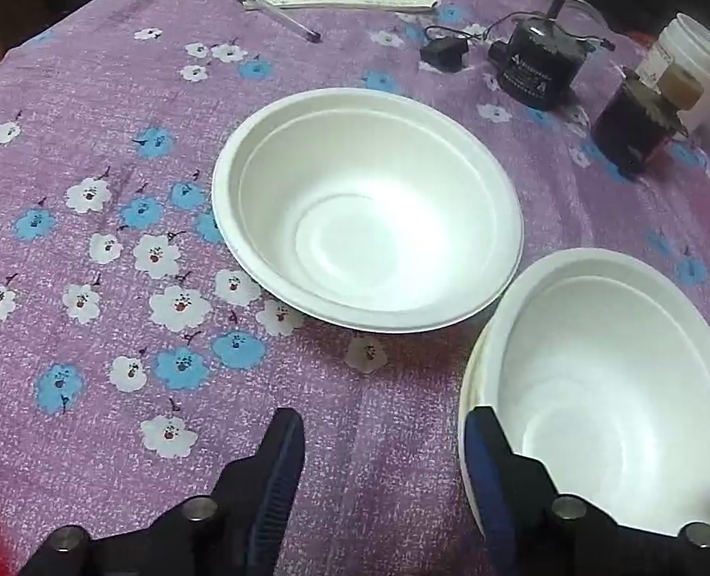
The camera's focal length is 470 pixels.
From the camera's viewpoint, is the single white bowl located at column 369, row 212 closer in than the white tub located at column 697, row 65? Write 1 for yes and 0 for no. 1
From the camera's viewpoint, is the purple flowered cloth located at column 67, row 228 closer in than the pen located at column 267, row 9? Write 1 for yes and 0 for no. 1
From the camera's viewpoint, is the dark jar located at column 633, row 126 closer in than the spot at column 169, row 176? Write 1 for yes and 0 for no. 0
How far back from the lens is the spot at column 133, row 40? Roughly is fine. 28 cm
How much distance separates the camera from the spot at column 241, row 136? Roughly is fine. 19 cm
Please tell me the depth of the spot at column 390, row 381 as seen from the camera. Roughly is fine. 19 cm
